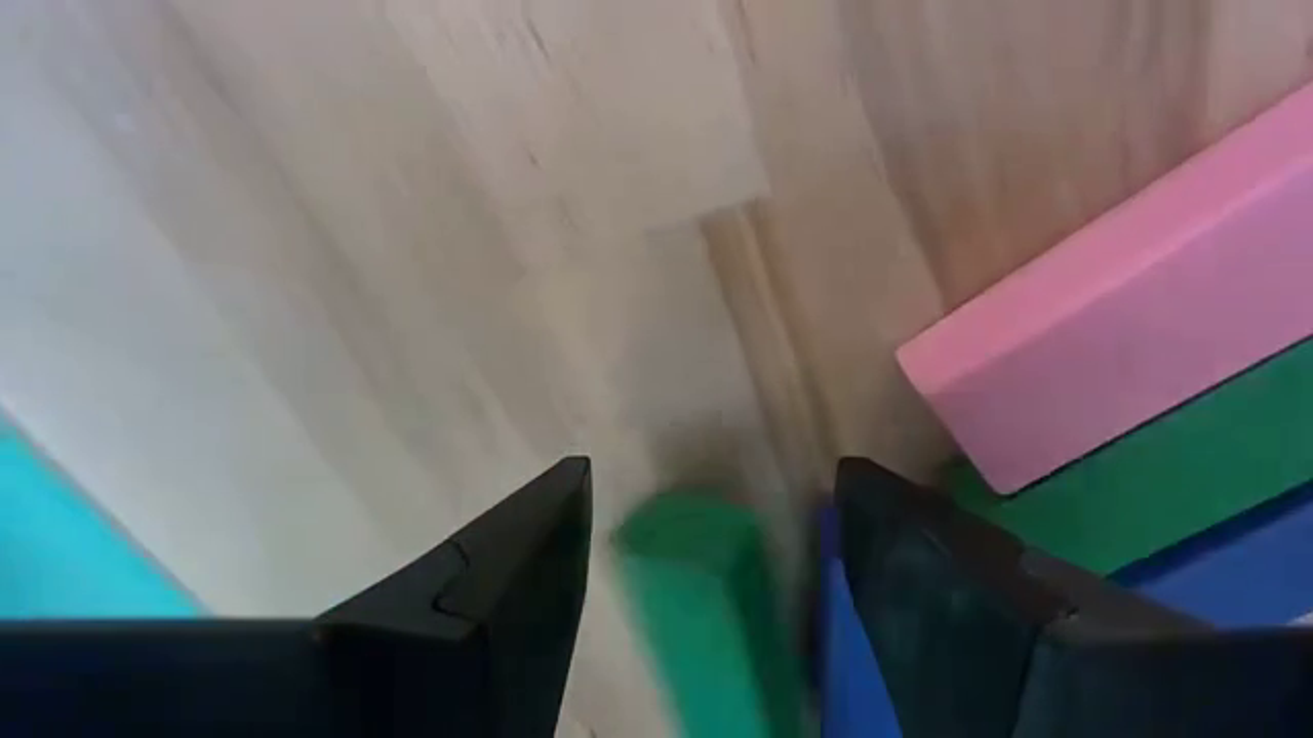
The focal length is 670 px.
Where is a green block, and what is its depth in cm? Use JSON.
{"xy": [694, 570], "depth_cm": 11.5}
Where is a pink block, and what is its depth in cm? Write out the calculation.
Pixel: (1164, 298)
Endpoints: (1102, 218), (1208, 386)
Apparent size = √((1208 - 1102)² + (386 - 218)²) = 199 px
Real size ≈ 2.8 cm
Depth = focal length × real size / apparent size = 670 × 2.8 / 199 = 9.4 cm
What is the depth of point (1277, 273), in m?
0.086
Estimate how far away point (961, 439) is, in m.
0.100
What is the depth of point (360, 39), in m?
0.086
